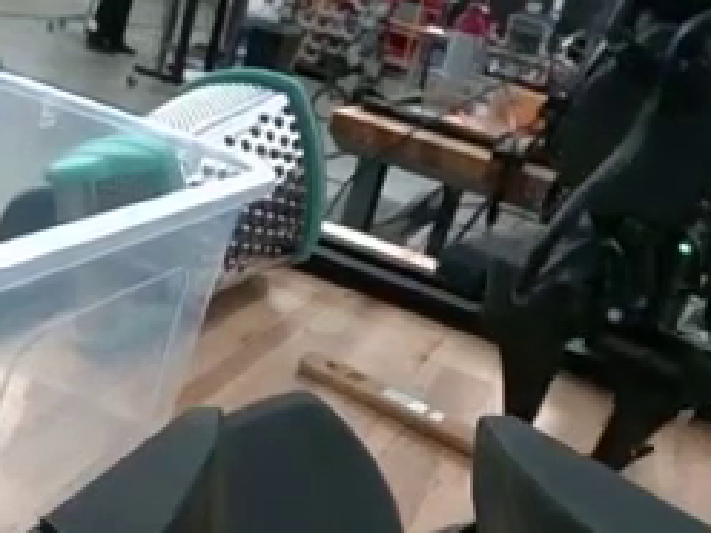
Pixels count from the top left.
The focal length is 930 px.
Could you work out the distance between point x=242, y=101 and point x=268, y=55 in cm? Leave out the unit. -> 387.9
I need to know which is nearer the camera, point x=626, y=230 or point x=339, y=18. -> point x=626, y=230
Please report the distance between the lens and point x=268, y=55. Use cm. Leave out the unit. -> 444.8
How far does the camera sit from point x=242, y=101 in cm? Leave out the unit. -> 68.5
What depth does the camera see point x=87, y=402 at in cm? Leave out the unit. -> 36.5
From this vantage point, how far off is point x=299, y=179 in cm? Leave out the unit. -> 70.2
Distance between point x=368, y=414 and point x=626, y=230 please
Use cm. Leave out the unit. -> 24.4
